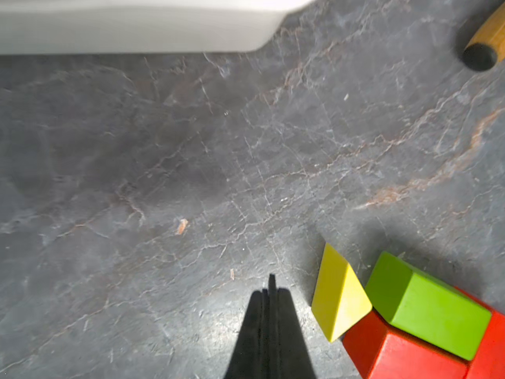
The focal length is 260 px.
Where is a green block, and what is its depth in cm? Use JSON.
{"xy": [421, 306], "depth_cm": 14.5}
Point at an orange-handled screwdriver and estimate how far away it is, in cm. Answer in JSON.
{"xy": [500, 34], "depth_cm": 15.5}
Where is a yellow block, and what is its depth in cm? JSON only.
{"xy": [340, 306], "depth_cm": 13.6}
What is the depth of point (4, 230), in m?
0.132
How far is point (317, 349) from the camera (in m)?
0.166
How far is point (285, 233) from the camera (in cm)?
15.9
